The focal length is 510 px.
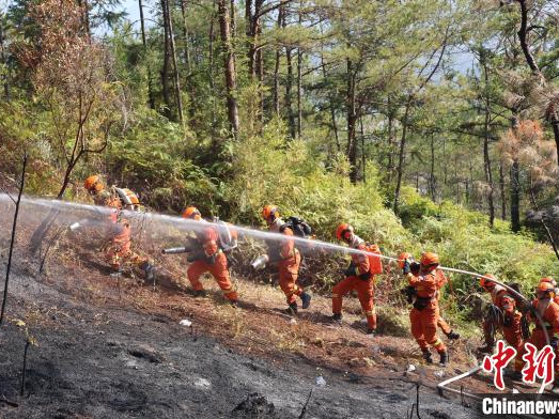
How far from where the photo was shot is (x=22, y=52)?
781 centimetres

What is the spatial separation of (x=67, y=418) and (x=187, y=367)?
6.32ft

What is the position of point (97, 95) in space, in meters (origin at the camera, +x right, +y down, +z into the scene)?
(-2.84, -1.78, 7.72)

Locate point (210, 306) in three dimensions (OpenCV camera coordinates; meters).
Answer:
(-1.18, 1.63, 8.47)

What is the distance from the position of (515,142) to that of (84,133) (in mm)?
8209

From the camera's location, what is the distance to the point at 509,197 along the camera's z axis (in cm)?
2452

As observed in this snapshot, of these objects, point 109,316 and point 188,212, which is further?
point 188,212

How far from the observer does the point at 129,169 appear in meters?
11.6

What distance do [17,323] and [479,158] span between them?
41619mm

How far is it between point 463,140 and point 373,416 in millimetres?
24945

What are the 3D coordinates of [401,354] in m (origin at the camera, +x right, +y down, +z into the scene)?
(2.00, 2.39, 8.50)

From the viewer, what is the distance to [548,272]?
1333 centimetres

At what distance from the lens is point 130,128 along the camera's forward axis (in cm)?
1235

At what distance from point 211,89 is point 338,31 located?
5202 mm

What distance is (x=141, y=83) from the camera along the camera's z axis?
51.9ft

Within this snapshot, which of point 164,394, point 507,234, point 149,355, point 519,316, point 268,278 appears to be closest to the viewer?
point 164,394

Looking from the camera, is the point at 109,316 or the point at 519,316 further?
the point at 519,316

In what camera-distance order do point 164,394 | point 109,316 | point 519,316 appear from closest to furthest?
point 164,394, point 109,316, point 519,316

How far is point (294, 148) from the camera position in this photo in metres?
13.4

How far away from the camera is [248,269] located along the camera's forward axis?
11182 millimetres

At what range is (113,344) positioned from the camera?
18.5 feet

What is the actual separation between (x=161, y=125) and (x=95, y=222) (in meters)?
4.14

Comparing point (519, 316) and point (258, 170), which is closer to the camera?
point (519, 316)
